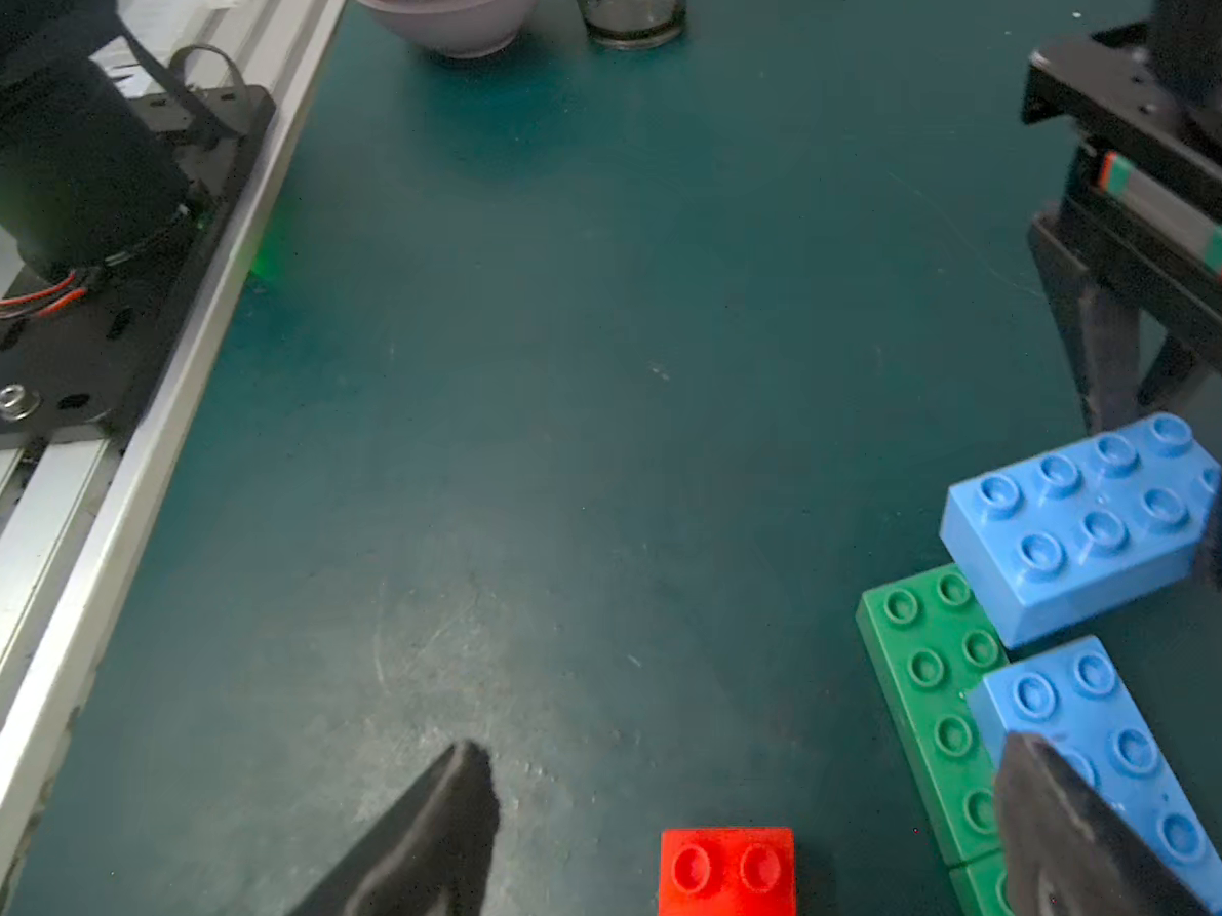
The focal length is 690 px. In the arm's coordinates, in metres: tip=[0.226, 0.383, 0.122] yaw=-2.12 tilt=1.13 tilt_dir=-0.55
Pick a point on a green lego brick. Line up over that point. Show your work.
Green lego brick: pixel (920, 620)
Going straight down, the gripper lands at: (729, 873)
Offset right in the picture ≈ 0.054 m
Offset up in the picture ≈ 0.056 m
Picture right, in the arm's axes = (cos(yaw), sin(yaw)) = (cos(-2.12), sin(-2.12)) = (-0.522, -0.853)
Picture up, in the arm's axes = (-sin(yaw), cos(yaw)) = (0.853, -0.522)
Move = offset right * picture right + offset up * picture up = 0.054 * (-0.522, -0.853) + 0.056 * (0.853, -0.522) = (0.020, -0.075) m
New position = tip + move = (0.226, 0.383) + (0.020, -0.075) = (0.246, 0.308) m
Distance to move = sqrt(0.020^2 + (-0.075)^2) = 0.078 m
Lined up before moving (within 0.02 m)? 0.078 >= 0.02, so no
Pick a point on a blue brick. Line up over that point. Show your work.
Blue brick: pixel (1071, 530)
Going straight down, the gripper lands at: (729, 873)
Offset right in the picture ≈ 0.080 m
Offset up in the picture ≈ 0.062 m
Picture right, in the arm's axes = (cos(yaw), sin(yaw)) = (cos(-2.12), sin(-2.12)) = (-0.522, -0.853)
Picture up, in the arm's axes = (-sin(yaw), cos(yaw)) = (0.853, -0.522)
Move = offset right * picture right + offset up * picture up = 0.080 * (-0.522, -0.853) + 0.062 * (0.853, -0.522) = (0.011, -0.101) m
New position = tip + move = (0.226, 0.383) + (0.011, -0.101) = (0.237, 0.282) m
Distance to move = sqrt(0.011^2 + (-0.101)^2) = 0.102 m
Lined up before moving (within 0.02 m)? 0.102 >= 0.02, so no
